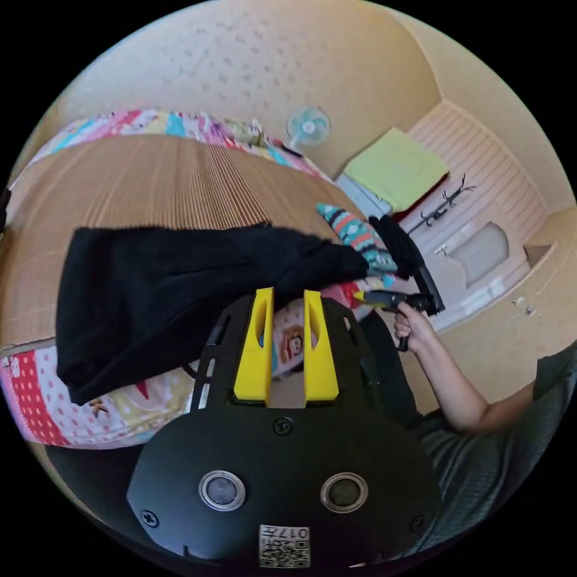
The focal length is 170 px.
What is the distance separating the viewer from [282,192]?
61.0 cm

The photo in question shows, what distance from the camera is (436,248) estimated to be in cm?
166.1

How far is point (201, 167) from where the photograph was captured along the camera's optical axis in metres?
0.41

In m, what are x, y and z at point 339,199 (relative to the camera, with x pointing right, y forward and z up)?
(0.330, 0.996, 0.630)

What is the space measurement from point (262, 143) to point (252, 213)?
101.0 centimetres

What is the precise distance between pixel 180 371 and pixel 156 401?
0.157ft

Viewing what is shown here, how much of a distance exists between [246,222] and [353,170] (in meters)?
2.24

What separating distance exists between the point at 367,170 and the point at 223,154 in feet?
6.50

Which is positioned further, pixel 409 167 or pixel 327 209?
pixel 409 167

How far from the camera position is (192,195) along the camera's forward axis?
13.00 inches

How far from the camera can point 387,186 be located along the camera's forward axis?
63.74 inches

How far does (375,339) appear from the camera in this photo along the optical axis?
16.51 inches

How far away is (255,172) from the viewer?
23.63 inches

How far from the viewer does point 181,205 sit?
296mm

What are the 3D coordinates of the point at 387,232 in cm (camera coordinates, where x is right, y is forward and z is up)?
(51.4, 77.1, 32.4)

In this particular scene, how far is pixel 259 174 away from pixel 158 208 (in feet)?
1.66

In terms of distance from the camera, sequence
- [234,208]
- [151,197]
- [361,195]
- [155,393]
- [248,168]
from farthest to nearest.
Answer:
[361,195]
[248,168]
[234,208]
[151,197]
[155,393]

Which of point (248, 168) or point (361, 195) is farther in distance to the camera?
point (361, 195)

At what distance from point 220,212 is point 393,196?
214.1 centimetres

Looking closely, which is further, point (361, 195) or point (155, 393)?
point (361, 195)

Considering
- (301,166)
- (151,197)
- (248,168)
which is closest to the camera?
(151,197)

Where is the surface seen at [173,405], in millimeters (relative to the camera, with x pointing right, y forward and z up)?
(-136, 143, -129)

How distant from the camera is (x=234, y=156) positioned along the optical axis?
1.969 ft
